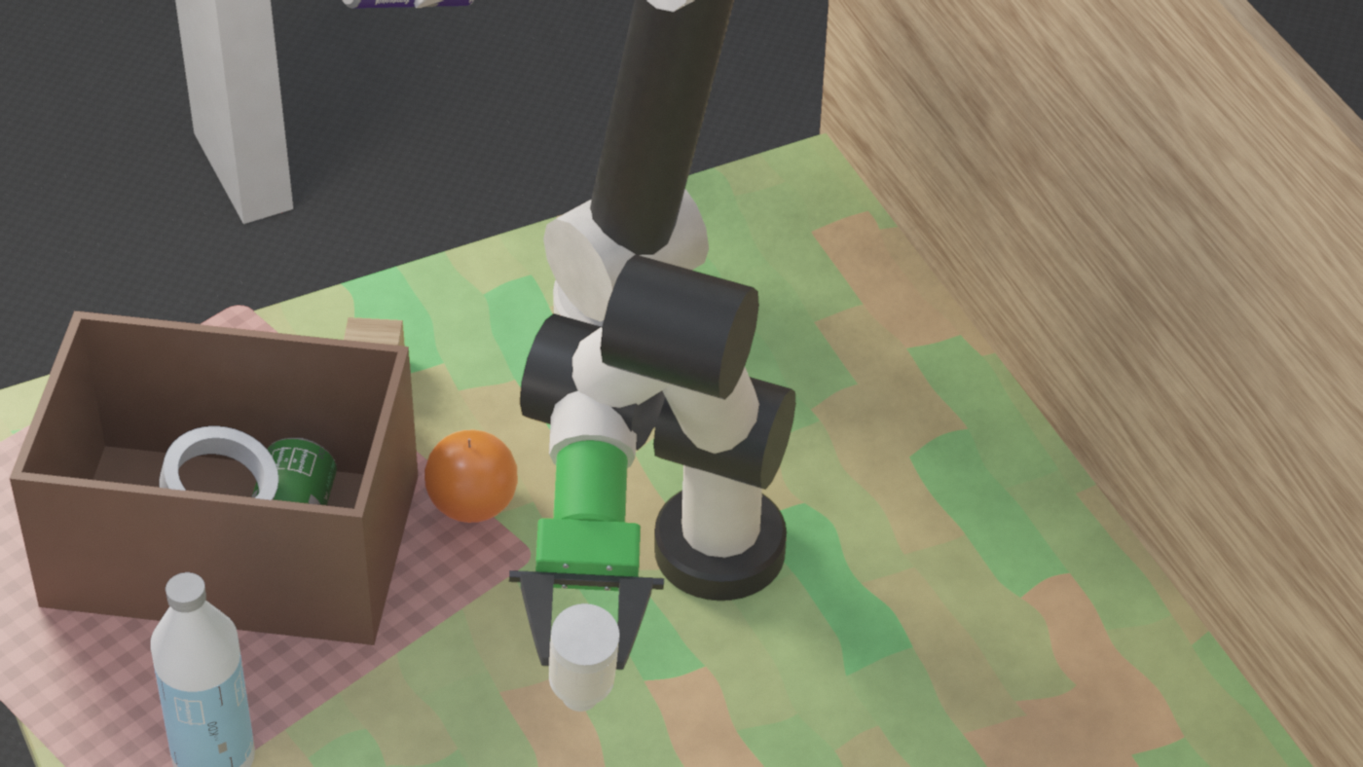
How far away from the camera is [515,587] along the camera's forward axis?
2558 millimetres

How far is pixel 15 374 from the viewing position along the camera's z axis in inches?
156.73

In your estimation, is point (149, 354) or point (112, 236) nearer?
point (149, 354)

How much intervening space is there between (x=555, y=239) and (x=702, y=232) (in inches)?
5.45

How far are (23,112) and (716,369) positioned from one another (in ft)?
8.003

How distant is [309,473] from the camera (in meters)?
2.561

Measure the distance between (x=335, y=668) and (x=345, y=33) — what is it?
216.9 centimetres

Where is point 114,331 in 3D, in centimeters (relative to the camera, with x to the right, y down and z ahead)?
(-50.1, -4.6, 254.7)

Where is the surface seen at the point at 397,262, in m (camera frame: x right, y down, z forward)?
(-0.408, -0.174, 4.147)

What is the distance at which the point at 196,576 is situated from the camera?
2275mm

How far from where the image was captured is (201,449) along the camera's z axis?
2532 millimetres

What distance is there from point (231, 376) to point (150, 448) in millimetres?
139

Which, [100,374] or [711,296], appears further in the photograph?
[100,374]

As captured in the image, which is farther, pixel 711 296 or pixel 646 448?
pixel 646 448

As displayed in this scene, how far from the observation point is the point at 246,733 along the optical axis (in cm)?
238.8

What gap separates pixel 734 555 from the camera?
2542 millimetres

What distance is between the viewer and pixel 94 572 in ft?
8.160
